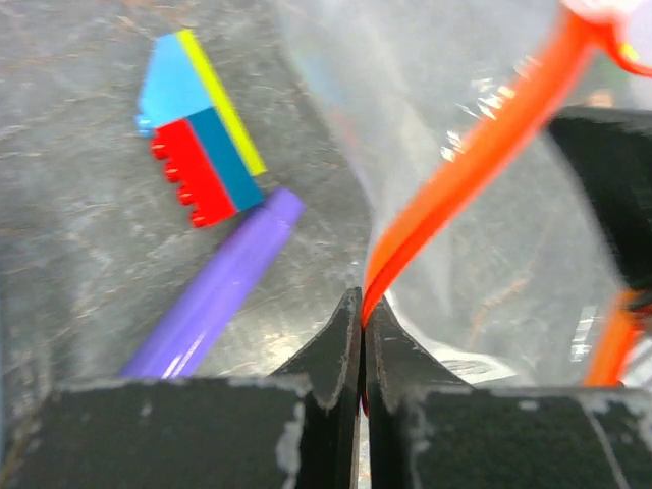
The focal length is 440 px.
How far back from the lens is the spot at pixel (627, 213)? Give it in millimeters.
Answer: 158
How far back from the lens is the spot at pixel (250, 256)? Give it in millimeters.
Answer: 279
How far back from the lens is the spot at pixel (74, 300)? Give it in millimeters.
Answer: 272
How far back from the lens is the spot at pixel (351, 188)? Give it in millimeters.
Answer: 337
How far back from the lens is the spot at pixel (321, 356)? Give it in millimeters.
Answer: 90
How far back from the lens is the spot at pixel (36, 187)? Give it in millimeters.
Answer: 270
